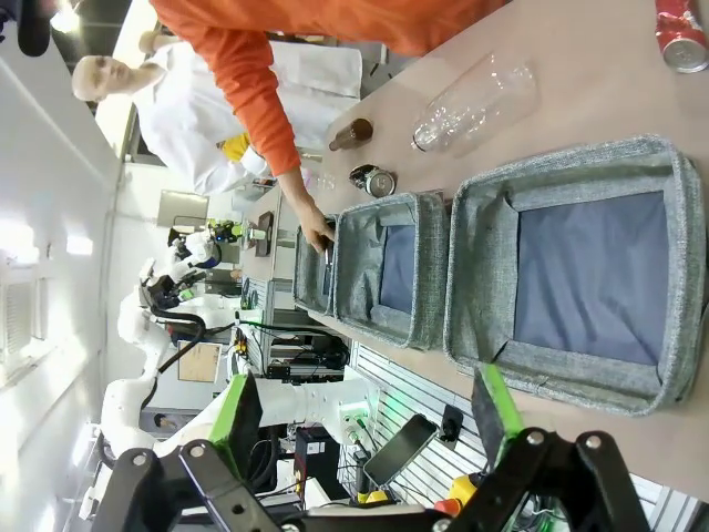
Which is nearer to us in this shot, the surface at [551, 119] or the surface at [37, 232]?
surface at [551, 119]
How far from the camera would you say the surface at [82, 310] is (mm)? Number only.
3863
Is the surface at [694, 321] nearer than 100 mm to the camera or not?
nope
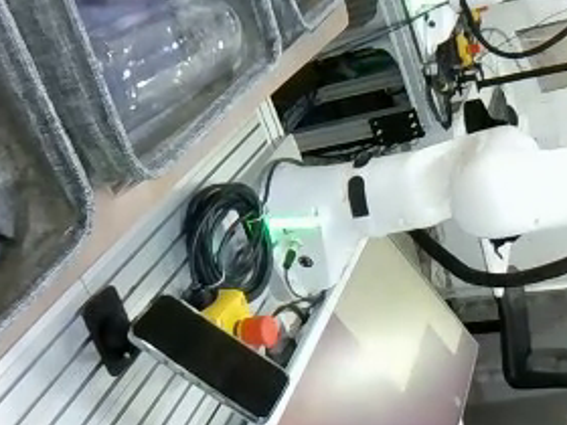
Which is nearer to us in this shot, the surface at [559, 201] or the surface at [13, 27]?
surface at [13, 27]
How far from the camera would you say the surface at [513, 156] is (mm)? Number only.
902
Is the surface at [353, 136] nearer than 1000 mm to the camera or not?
nope
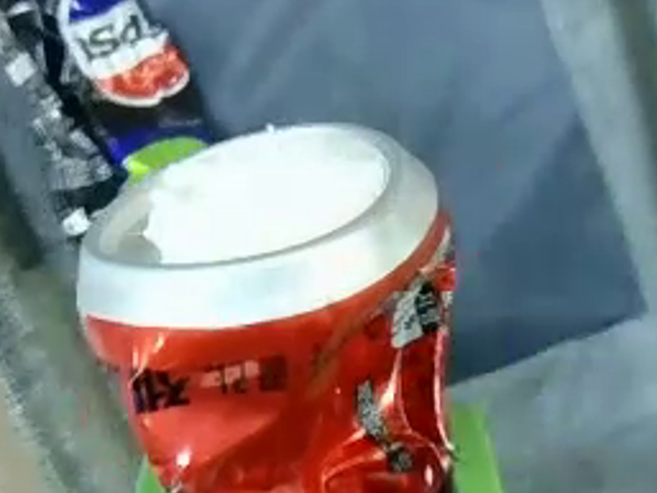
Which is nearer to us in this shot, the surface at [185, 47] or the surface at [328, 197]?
surface at [328, 197]
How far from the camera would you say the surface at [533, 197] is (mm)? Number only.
307
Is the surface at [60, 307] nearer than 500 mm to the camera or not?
yep
